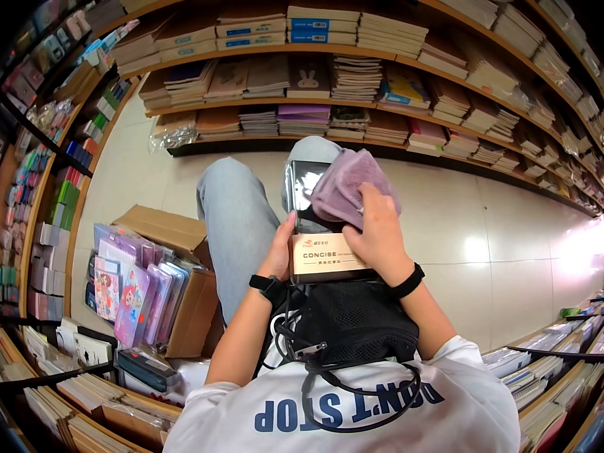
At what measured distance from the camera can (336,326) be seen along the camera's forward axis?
28.1 cm

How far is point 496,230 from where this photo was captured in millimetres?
941

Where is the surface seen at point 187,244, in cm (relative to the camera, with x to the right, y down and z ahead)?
(-33.3, 4.8, 61.2)

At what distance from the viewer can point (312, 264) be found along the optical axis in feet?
1.191

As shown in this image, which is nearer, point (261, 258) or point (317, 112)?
point (261, 258)

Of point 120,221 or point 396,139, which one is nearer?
point 120,221

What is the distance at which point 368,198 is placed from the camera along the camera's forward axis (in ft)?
1.117

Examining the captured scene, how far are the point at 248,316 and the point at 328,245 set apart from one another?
0.559 ft

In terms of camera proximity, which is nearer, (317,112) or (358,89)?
(358,89)

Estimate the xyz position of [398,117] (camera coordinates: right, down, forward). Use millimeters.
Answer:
(386, -447, 810)

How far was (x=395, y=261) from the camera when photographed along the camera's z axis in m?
0.311

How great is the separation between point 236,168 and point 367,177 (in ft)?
0.816

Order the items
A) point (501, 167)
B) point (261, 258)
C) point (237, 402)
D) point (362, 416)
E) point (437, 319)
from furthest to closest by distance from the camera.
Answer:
point (501, 167), point (261, 258), point (437, 319), point (237, 402), point (362, 416)

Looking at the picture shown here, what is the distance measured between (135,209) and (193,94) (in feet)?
1.545

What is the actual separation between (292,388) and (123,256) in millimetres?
559

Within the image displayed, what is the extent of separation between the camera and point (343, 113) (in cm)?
81.7

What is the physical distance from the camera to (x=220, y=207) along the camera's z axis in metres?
0.407

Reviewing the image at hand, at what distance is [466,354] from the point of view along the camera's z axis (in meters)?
0.257

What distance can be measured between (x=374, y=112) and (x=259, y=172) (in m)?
0.508

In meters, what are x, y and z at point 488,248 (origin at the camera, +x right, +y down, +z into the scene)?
(0.956, 0.097, 0.902)

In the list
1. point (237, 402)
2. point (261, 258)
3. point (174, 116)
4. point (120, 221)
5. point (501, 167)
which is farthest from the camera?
point (501, 167)

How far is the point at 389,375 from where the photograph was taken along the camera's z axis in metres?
0.211

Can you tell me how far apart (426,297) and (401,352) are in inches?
3.74
